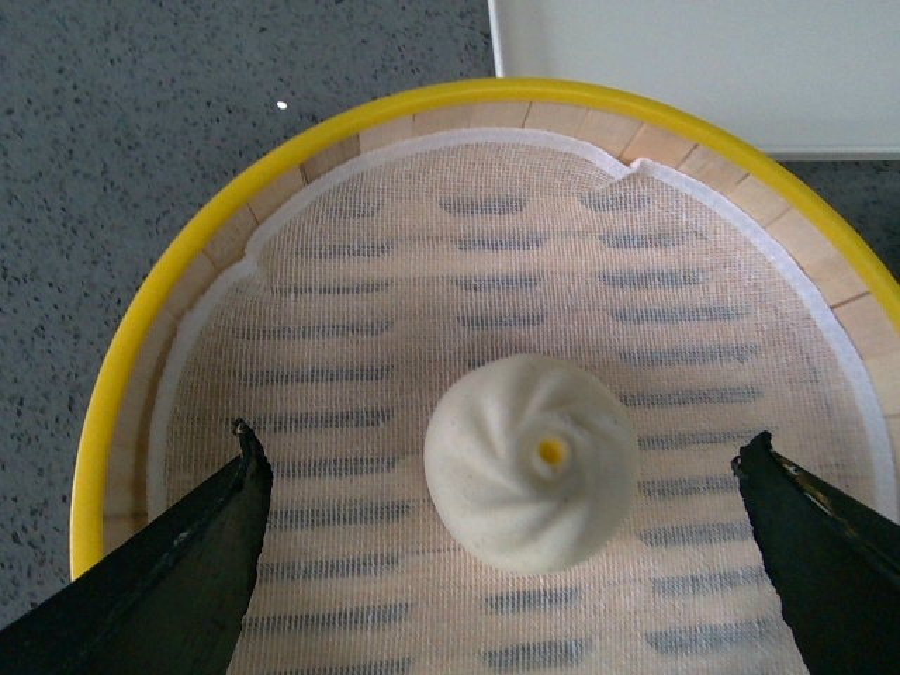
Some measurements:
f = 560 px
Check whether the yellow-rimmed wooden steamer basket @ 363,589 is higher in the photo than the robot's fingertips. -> No.
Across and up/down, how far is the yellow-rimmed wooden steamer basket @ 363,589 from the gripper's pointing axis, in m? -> Move the gripper 0.032 meters to the left and 0.062 meters down.
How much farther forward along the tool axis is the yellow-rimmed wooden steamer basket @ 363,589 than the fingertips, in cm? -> 2.0 centimeters more.
